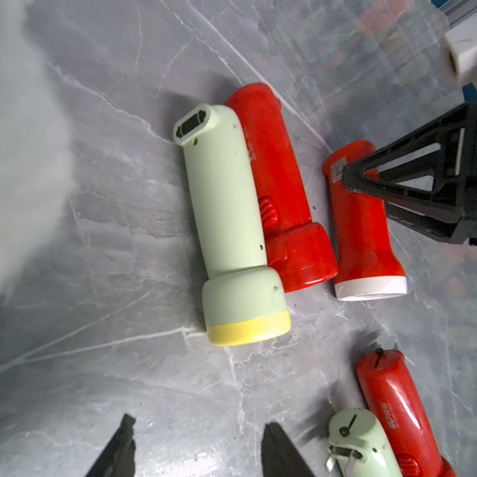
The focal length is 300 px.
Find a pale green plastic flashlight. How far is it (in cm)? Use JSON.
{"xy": [246, 316], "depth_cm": 14.4}
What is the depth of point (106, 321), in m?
0.147
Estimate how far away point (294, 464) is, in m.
0.074
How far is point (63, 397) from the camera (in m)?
0.133
